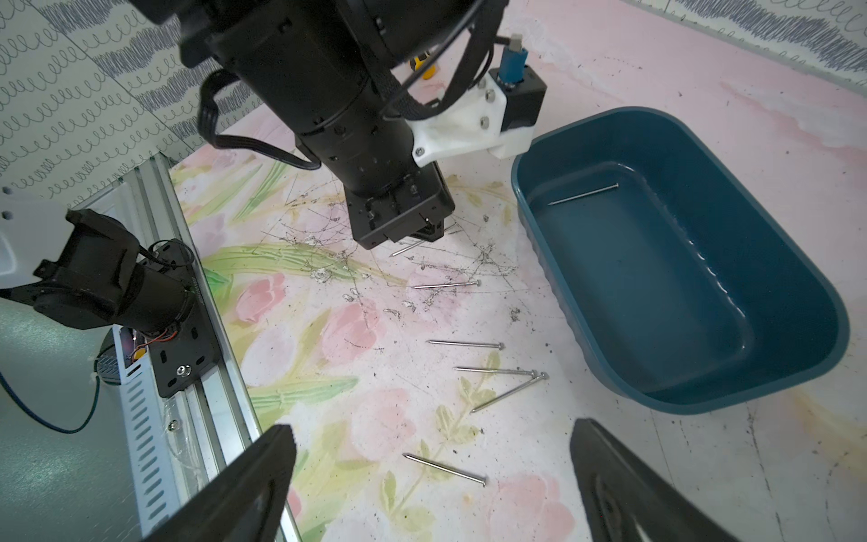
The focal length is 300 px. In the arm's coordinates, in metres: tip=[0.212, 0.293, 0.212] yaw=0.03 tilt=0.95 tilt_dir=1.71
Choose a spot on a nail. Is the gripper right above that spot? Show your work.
Nail: at (459, 473)
Where the gripper would land: (465, 436)
Gap right in the image: about -0.007 m
Gap up in the image: about -0.026 m
Image right, in the arm's axes = (cos(yaw), sin(yaw)) = (cos(0.03), sin(0.03)) = (1.000, 0.030)
Image up, in the arm's axes = (-sin(yaw), cos(yaw)) = (-0.030, 1.000)
Move = gap right * image right + gap up * image up = -0.007 * (1.000, 0.030) + (-0.026) * (-0.030, 1.000) = (-0.006, -0.026) m
Target = tip + move = (0.212, 0.293) + (-0.006, -0.026) = (0.206, 0.267) m
Distance to move = sqrt((-0.006)^2 + (-0.026)^2) = 0.027 m
Lined up (within 0.02 m)? 0.027 >= 0.02, so no
